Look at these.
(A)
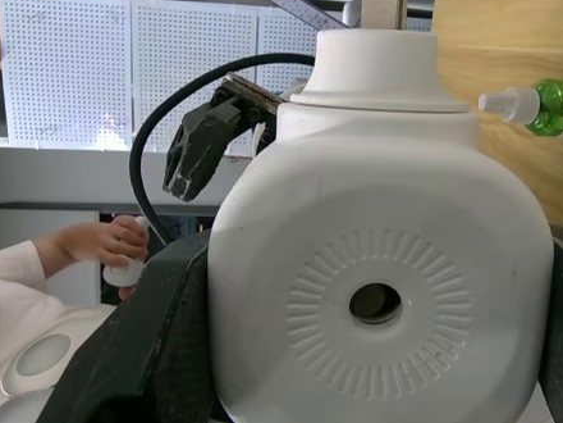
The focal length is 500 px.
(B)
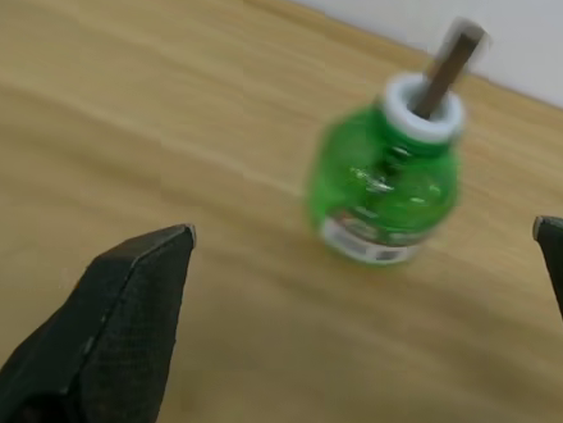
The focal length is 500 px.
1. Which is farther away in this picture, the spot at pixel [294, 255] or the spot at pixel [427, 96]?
The spot at pixel [294, 255].
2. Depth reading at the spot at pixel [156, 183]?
About 16 centimeters.
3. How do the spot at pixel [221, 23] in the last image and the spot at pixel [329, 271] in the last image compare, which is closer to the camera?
The spot at pixel [329, 271] in the last image.
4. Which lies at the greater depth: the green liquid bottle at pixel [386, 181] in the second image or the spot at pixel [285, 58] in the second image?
The spot at pixel [285, 58] in the second image.
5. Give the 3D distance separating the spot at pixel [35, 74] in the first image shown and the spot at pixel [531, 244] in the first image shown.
About 135 centimeters.
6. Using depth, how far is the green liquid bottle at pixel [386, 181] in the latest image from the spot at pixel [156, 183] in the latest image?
About 7 centimeters.
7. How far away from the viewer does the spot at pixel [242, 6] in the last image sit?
About 22 centimeters.
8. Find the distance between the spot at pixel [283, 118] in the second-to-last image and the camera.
About 9 centimeters.
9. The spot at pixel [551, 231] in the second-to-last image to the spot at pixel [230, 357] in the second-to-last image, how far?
About 6 centimeters.
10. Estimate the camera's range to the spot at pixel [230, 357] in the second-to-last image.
About 8 centimeters.
